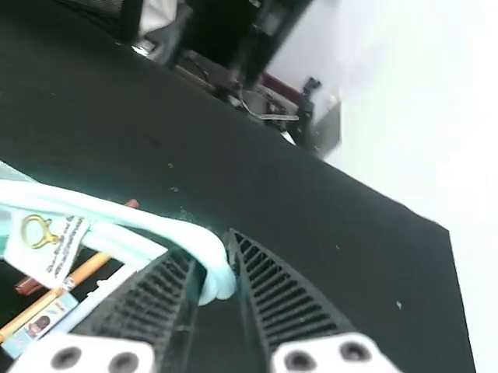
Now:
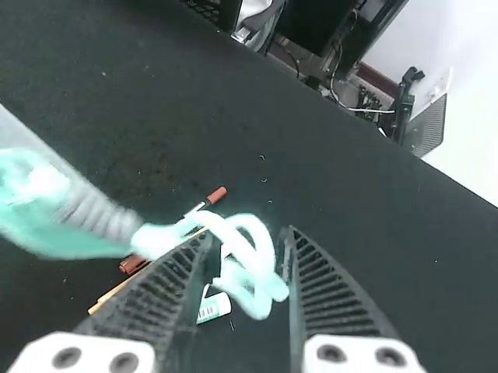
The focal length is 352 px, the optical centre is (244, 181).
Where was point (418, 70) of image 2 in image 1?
[316, 80]
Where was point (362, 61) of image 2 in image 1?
[266, 71]
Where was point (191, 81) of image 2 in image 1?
[93, 96]
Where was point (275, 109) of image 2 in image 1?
[182, 120]
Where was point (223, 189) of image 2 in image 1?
[134, 201]
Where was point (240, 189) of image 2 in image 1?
[150, 200]
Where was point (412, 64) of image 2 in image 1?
[311, 75]
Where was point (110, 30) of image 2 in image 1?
[0, 46]
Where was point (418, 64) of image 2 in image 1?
[316, 76]
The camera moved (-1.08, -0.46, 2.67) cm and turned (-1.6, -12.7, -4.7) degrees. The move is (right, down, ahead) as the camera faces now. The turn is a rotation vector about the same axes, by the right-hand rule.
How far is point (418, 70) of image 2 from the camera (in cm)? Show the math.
Same point in image 1: (316, 80)
Lens distortion: small
Corrected for the turn = (316, 80) rotated by (1.6, 12.7, 4.7) degrees = (413, 71)
Disparity in x = 413 − 418 = -5 px, too small to triangulate
Depth ≈ 211.3 cm
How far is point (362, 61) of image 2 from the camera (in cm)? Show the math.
Same point in image 1: (266, 71)
Lens distortion: small
Corrected for the turn = (266, 71) rotated by (1.6, 12.7, 4.7) degrees = (357, 61)
Disparity in x = 357 − 362 = -5 px, too small to triangulate
Depth ≈ 231.2 cm
